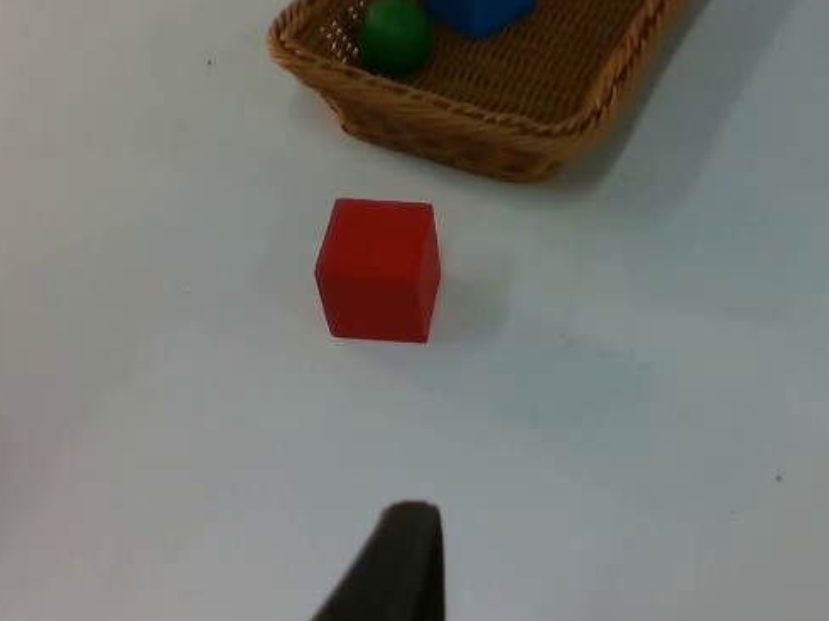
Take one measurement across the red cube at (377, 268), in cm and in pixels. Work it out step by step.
Real span ≈ 6.6 cm
Opposite edges: (372, 340), (382, 202)
Span in pixels = √((382 - 372)² + (340 - 202)²) = 138 px
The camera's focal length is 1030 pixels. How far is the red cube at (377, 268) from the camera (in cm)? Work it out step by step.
Depth = focal length × real span / span in pixels = 1030 × 6.6 / 138 = 49.3 cm
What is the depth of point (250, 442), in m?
0.458
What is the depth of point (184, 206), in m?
0.559
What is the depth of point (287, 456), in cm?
45.3
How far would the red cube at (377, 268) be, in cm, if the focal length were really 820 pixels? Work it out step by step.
Depth = focal length × real span / span in pixels = 820 × 6.6 / 138 = 39.2 cm
